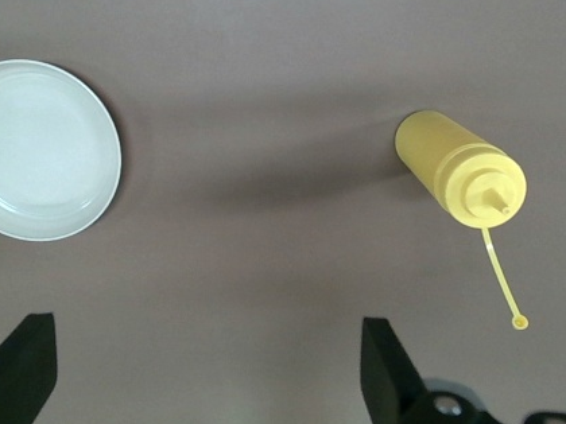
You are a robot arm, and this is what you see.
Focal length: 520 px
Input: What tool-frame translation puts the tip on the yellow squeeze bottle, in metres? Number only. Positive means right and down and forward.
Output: [0.183, -0.003, 0.221]
